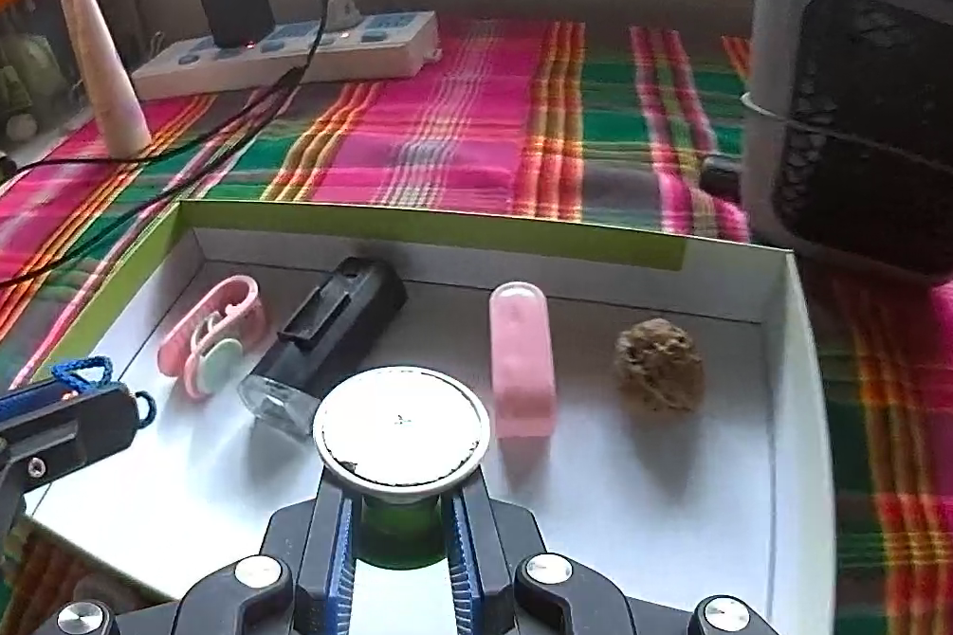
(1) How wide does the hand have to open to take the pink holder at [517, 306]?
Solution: approximately 0.7 in
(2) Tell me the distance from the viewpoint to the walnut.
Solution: approximately 5.9 in
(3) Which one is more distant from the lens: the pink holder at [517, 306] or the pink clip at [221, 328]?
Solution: the pink clip
